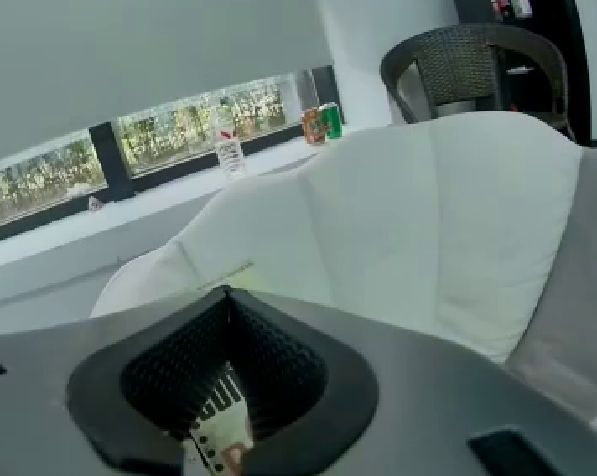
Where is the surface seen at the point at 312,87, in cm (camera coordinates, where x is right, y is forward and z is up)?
(8.6, 93.9, 60.5)

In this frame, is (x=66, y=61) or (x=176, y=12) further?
(x=176, y=12)

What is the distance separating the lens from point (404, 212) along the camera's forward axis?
1.496 feet

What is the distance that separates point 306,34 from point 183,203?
2.499 ft

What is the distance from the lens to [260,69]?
0.724 m

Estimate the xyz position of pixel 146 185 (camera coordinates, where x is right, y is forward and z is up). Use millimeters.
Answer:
(-529, 772, 166)

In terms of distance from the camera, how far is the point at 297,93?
971mm

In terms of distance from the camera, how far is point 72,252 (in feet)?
1.575

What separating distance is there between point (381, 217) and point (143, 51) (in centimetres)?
77.5

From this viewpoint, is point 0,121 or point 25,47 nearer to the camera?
point 25,47

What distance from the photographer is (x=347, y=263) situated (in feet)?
1.546

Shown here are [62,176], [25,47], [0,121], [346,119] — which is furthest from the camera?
[346,119]

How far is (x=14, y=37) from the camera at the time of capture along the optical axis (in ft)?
0.891

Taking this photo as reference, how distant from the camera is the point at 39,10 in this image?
0.278 m

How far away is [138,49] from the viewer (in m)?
0.501

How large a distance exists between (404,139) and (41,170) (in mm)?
1112

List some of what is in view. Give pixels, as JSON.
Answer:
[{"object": "dark chair", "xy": [465, 77]}]

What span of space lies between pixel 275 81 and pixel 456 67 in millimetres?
707
